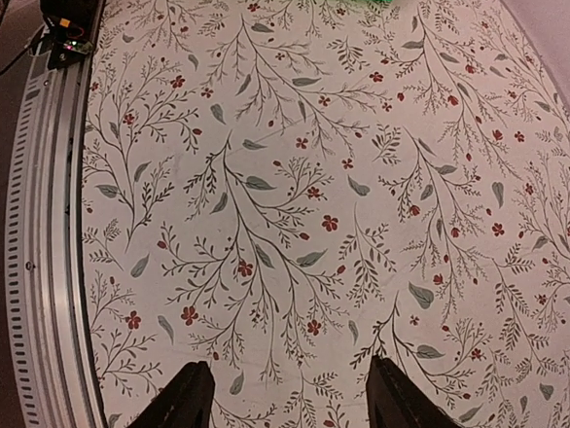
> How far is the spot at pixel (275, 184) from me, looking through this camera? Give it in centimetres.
34.4
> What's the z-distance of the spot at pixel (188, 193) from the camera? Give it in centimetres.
34.2
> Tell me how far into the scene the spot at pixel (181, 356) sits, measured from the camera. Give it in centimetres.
29.9
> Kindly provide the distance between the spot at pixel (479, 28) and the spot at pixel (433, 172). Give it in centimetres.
29.4
